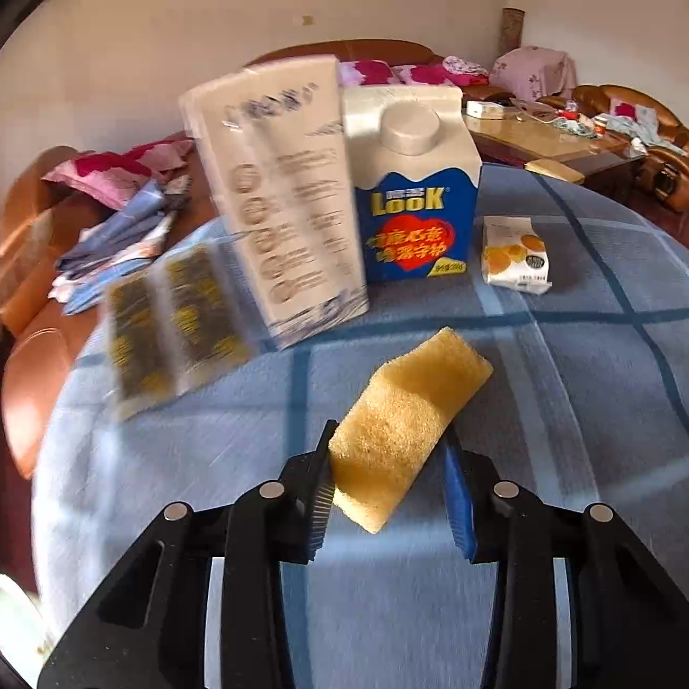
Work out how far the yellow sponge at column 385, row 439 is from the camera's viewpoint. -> Roughly 9.9 centimetres.
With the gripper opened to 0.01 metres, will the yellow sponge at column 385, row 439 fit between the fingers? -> Nope.
